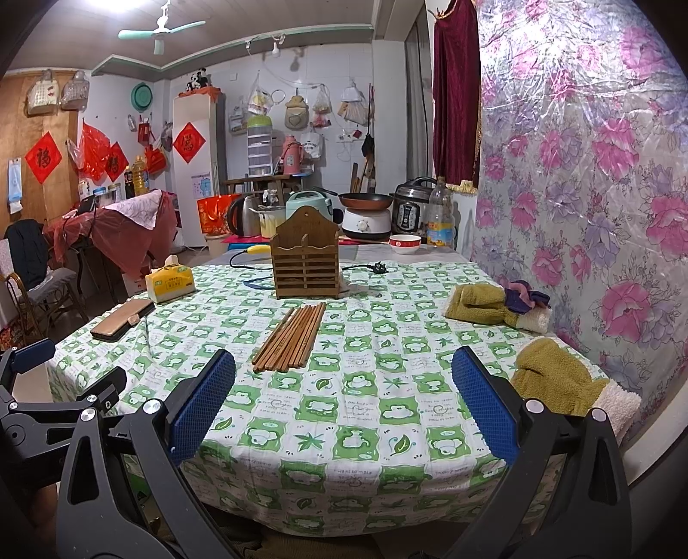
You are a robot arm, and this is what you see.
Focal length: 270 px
range to the olive mitt seen at (555, 379): 225 millimetres
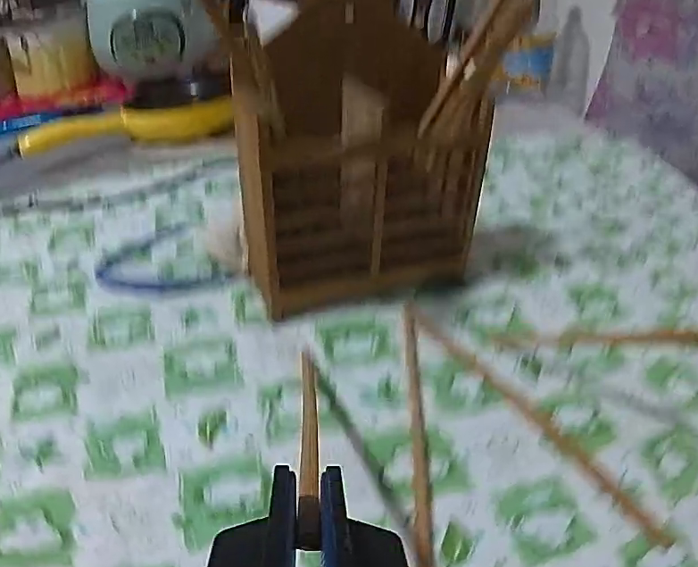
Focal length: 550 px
range to the holder seen at (368, 183): 316 millimetres
